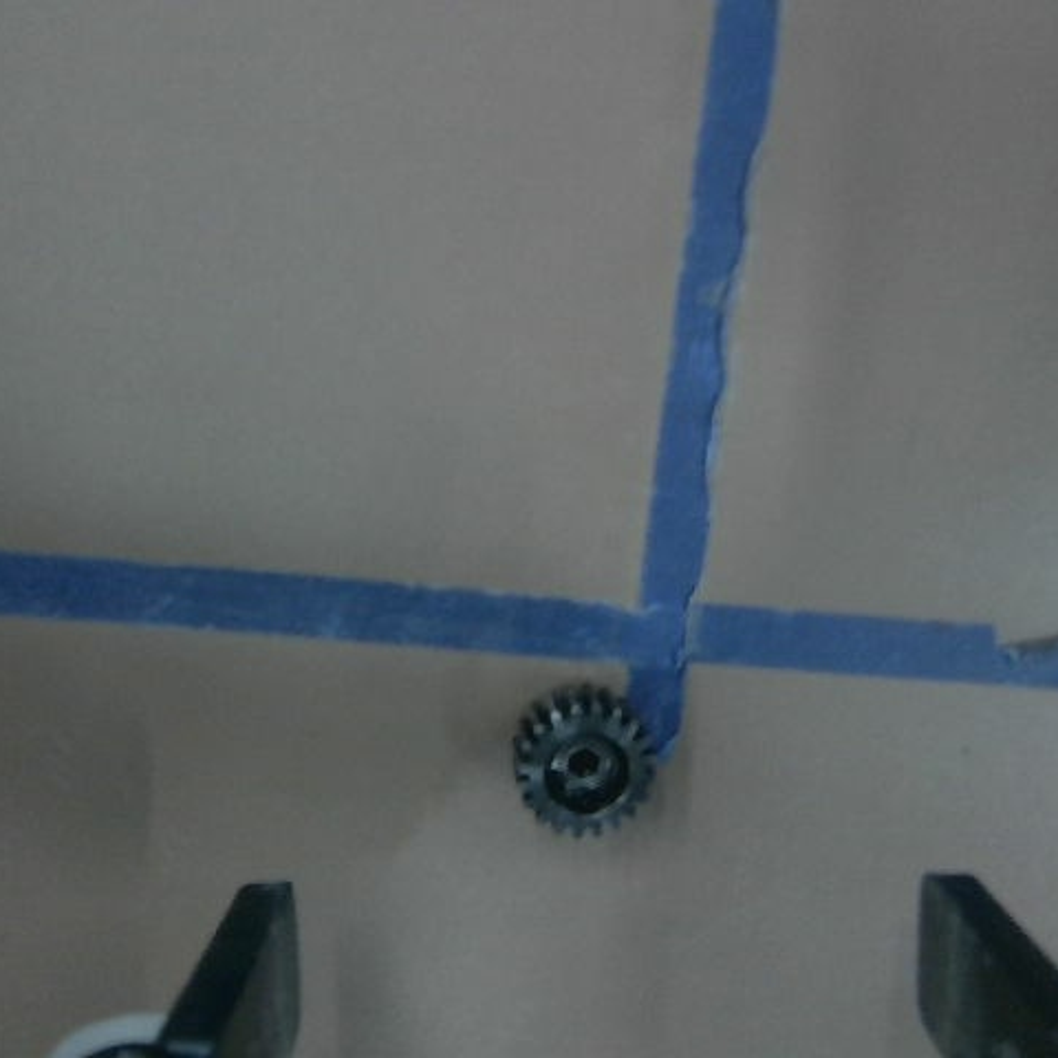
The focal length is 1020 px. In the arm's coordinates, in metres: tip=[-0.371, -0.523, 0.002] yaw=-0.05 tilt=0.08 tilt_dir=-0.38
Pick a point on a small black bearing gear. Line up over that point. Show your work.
Small black bearing gear: pixel (587, 754)
Going straight down, the gripper lands at: (592, 869)
Offset right in the image ≈ -0.001 m
Offset up in the image ≈ 0.022 m
Image right, in the arm's axes = (cos(yaw), sin(yaw)) = (cos(-0.05), sin(-0.05)) = (0.999, -0.050)
Image up, in the arm's axes = (-sin(yaw), cos(yaw)) = (0.050, 0.999)
Move = offset right × image right + offset up × image up = -0.001 × (0.999, -0.050) + 0.022 × (0.050, 0.999) = (0.000, 0.022) m
Goal = tip + move = (-0.371, -0.523) + (0.000, 0.022) = (-0.371, -0.501) m
Length of the move = √(0.000² + 0.022²) = 0.022 m
Lined up already (within 0.02 m)? 0.022 ≥ 0.02, so no
